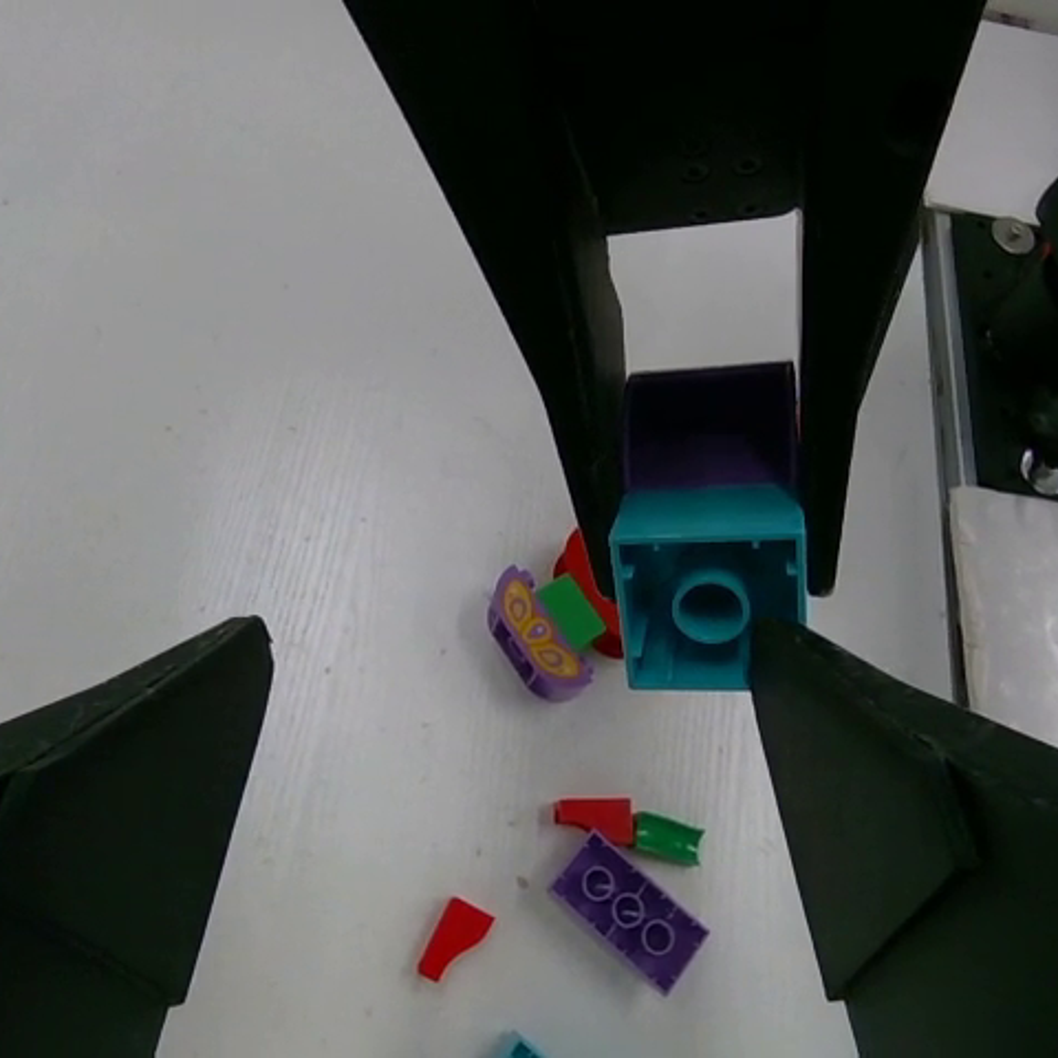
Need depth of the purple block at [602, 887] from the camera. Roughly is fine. 0.36 m
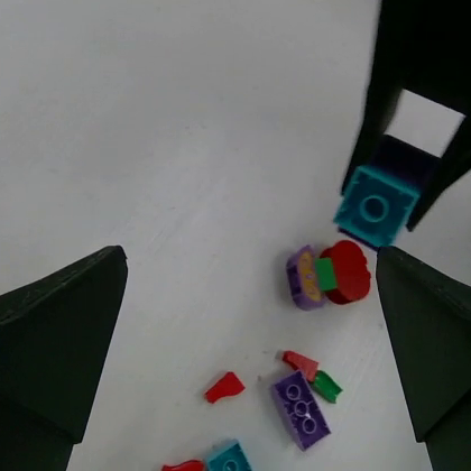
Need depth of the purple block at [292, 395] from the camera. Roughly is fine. 0.41 m
